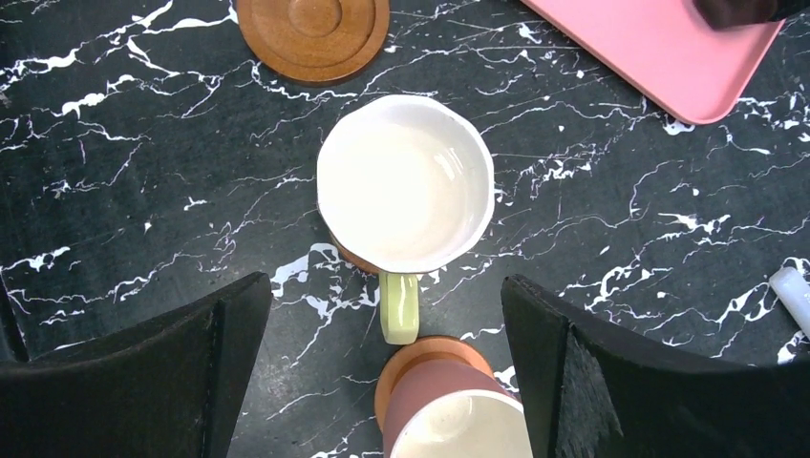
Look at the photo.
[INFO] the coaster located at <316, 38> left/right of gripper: left
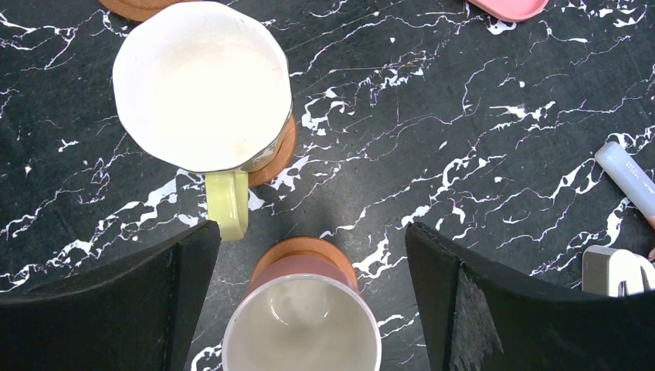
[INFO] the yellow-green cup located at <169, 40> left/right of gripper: left
